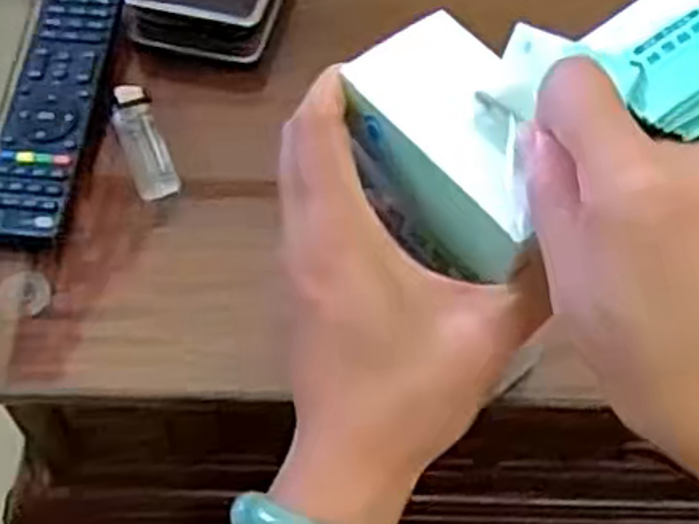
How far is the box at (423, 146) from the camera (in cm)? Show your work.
Edges: (440, 9), (489, 283)
True span ≈ 9.9 cm
Apparent span = sqrt((489 - 440)^2 + (283 - 9)^2) = 278 px
Focal length ≈ 970 px
Distance from the camera = focal length * true span / apparent span = 970 * 9.9 / 278 = 34.5 cm
